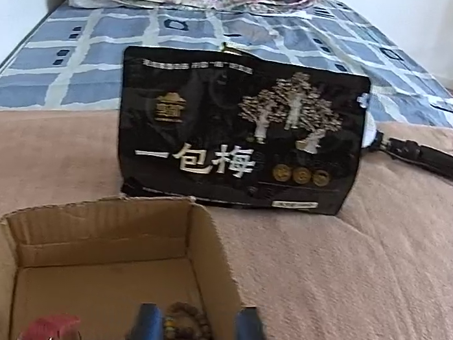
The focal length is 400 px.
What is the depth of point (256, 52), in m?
0.787
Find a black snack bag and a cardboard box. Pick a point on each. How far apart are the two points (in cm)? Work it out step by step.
Black snack bag: at (239, 130), depth ≈ 36.6 cm
Cardboard box: at (91, 261), depth ≈ 33.1 cm
Offset in the image plane ≈ 17.5 cm
Depth offset = 36.6 − 33.1 = 3.5 cm
Total distance = √(offset in the image plane² + depth offset²) = √(17.5² + 3.5²) = 17.8 cm
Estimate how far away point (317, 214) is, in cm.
41.2
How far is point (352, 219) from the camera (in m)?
0.412
